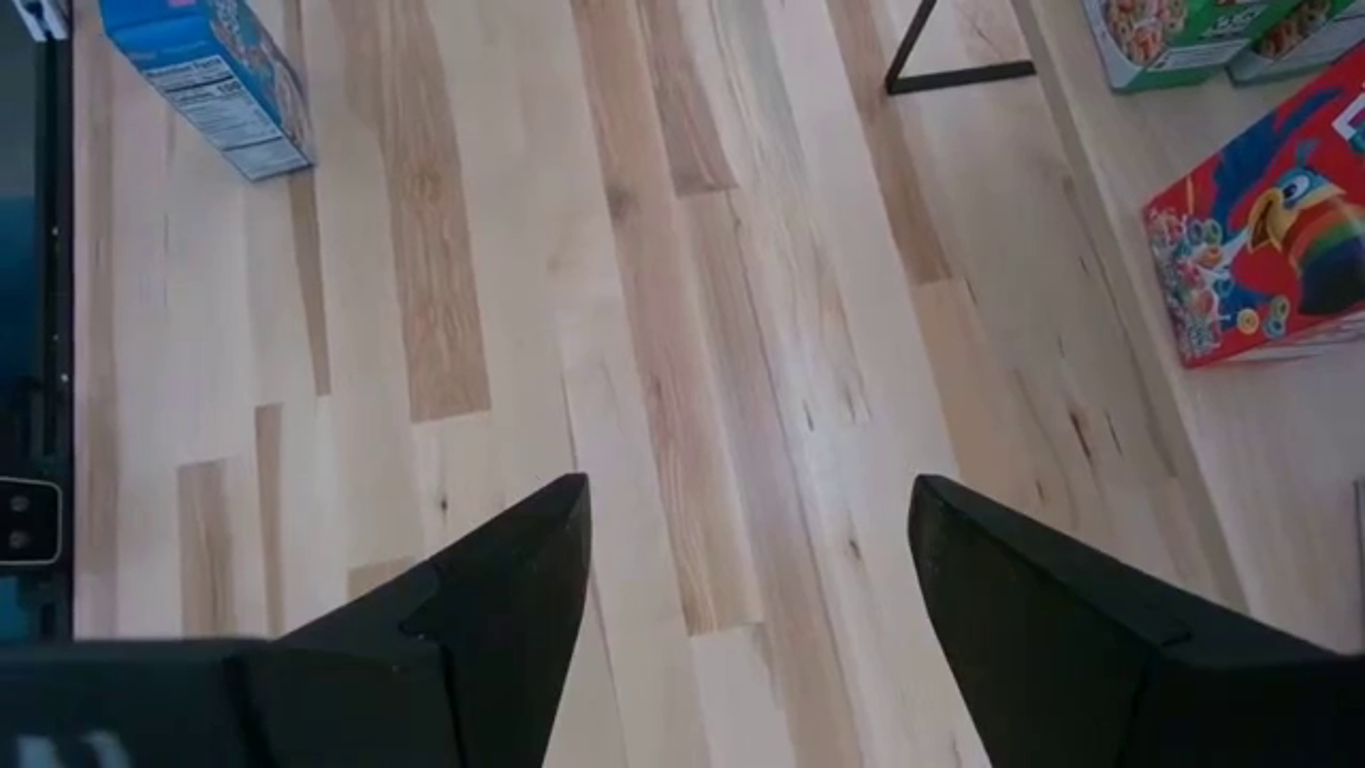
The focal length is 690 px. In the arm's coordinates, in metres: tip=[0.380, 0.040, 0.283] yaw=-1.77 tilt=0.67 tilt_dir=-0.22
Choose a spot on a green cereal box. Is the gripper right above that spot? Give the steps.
Green cereal box: pixel (1167, 41)
Where the gripper would land: (704, 578)
Gap right in the picture ≈ 0.177 m
Gap up in the picture ≈ 0.197 m
Picture right, in the arm's axes = (cos(yaw), sin(yaw)) = (cos(-1.77), sin(-1.77)) = (-0.198, -0.980)
Picture up, in the arm's axes = (-sin(yaw), cos(yaw)) = (0.980, -0.198)
Move = gap right * picture right + gap up * picture up = 0.177 * (-0.198, -0.980) + 0.197 * (0.980, -0.198) = (0.158, -0.212) m
Target = tip + move = (0.380, 0.040) + (0.158, -0.212) = (0.538, -0.172) m
Distance to move = sqrt(0.158^2 + (-0.212)^2) = 0.264 m
Lined up (within 0.02 m)? 0.264 >= 0.02, so no
